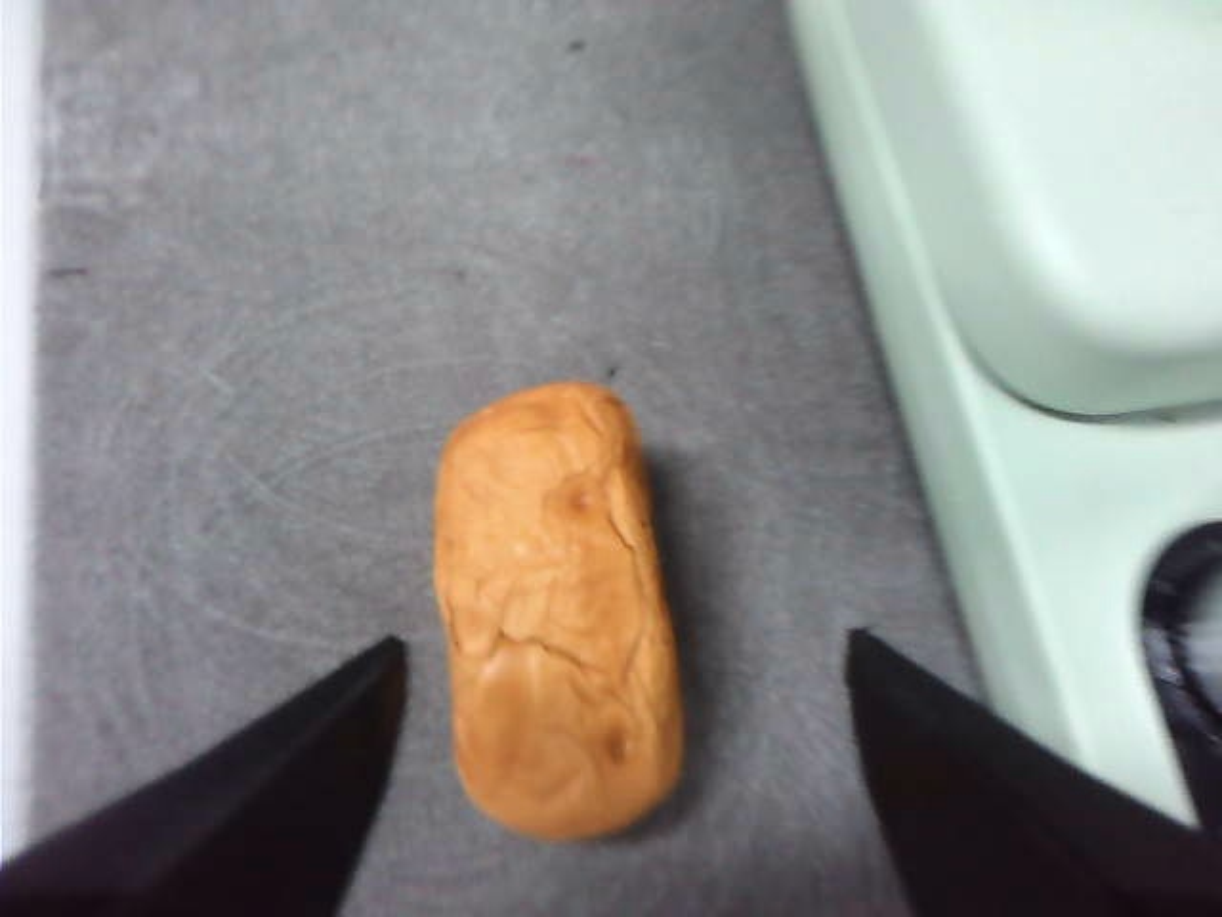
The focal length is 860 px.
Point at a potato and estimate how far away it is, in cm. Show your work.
Position in the image: (558, 602)
Opposite edges: (528, 389), (581, 839)
Apparent size = sqrt((581 - 528)**2 + (839 - 389)**2) = 453 px
True size ~ 8.9 cm
Depth = focal length * true size / apparent size = 860 * 8.9 / 453 = 16.9 cm
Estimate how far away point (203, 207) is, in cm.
23.7
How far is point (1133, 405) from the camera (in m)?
0.170
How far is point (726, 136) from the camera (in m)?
0.260
